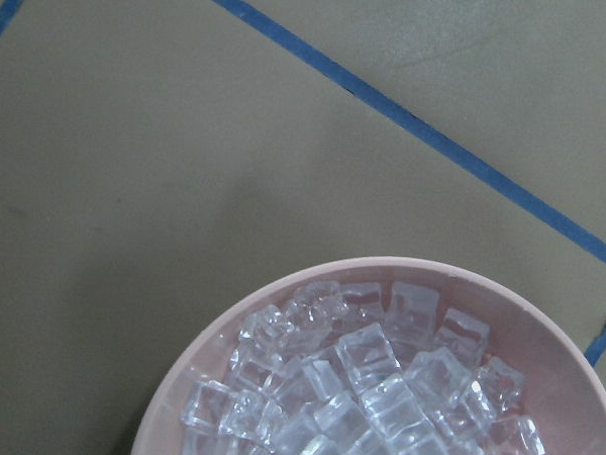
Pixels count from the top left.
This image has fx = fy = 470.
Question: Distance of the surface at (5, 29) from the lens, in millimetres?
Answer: 270 mm

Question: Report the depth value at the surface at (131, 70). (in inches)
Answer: 10.8 in

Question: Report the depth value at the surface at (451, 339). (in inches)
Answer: 9.2 in

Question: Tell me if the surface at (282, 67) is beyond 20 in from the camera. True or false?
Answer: false

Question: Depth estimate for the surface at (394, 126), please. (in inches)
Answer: 11.0 in

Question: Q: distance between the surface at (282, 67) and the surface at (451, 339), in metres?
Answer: 0.179 m

